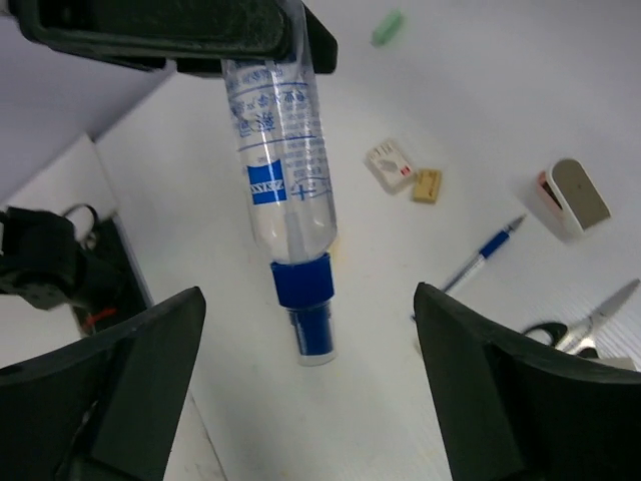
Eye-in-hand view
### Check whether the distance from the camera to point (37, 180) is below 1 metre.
Yes.

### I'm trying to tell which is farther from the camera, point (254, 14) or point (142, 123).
Point (142, 123).

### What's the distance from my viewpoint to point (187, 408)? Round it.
0.40 metres.

